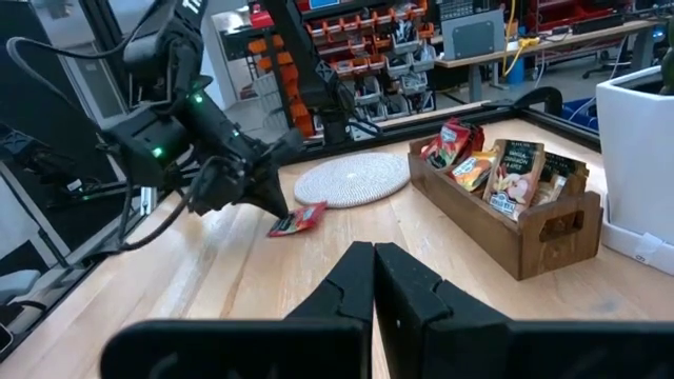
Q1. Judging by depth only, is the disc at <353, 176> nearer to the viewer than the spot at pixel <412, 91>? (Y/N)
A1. Y

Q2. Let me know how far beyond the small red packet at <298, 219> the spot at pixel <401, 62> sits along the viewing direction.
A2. 1.6 metres

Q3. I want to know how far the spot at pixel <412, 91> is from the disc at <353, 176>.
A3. 1.7 metres

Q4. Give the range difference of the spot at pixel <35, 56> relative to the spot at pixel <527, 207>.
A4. 2.0 metres

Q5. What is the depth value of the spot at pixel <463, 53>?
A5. 2.0 metres

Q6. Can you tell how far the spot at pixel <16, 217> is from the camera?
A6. 2.0 metres

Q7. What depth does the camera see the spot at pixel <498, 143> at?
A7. 0.3 metres

